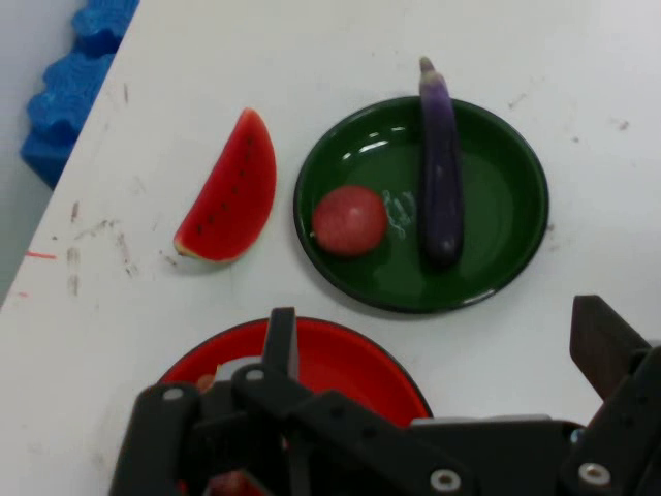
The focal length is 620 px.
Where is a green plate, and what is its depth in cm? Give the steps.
Location: (506, 222)
Opposite edges: (293, 205), (547, 205)
Apparent size = 547 - 293 = 254 px
Real size: about 22.0 cm
Distance = focal length * real size / apparent size = 620 * 22.0 / 254 = 53.7 cm
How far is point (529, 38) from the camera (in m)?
0.655
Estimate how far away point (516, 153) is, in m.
0.561
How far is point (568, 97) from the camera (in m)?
0.613
